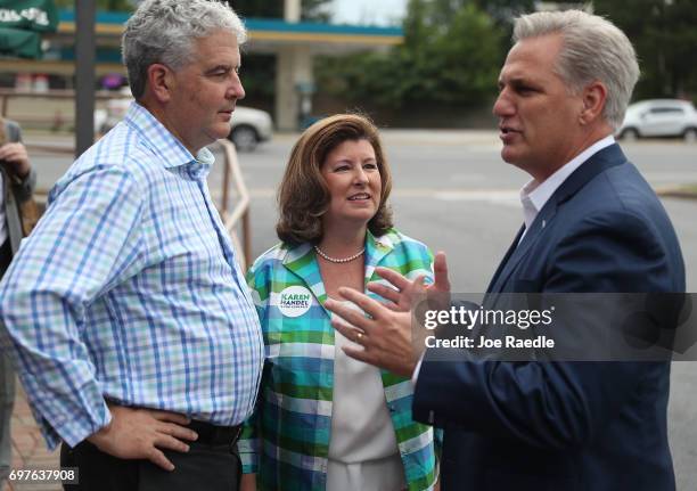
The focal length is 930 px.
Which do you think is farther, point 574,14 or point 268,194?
point 268,194

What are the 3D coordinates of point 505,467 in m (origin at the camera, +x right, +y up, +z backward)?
(0.36, -0.51, -2.14)

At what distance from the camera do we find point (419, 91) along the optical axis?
1895 inches

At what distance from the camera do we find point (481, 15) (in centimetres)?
5084

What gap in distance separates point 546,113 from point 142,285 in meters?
1.02

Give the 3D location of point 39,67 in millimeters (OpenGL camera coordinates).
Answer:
(-12128, 6969, -36406)

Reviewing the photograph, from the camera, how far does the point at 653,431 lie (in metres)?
2.08

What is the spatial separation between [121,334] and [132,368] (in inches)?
3.4

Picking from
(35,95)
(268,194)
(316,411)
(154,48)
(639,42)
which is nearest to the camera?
(154,48)

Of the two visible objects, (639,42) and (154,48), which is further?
(639,42)

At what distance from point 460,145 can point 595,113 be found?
99.9 feet

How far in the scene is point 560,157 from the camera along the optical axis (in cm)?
218

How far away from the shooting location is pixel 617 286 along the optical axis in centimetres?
188

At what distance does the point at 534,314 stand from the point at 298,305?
3.34ft

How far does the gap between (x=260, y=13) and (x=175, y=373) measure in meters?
49.8

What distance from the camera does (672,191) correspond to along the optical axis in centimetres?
1641

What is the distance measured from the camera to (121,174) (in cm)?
214

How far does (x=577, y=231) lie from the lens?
6.40ft

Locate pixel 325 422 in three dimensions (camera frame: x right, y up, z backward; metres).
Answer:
(-0.07, -0.53, -2.79)

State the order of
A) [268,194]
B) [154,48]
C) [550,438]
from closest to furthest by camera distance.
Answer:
1. [550,438]
2. [154,48]
3. [268,194]

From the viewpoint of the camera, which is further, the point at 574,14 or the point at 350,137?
the point at 350,137

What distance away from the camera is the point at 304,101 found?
3838cm

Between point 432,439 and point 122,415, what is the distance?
110 cm
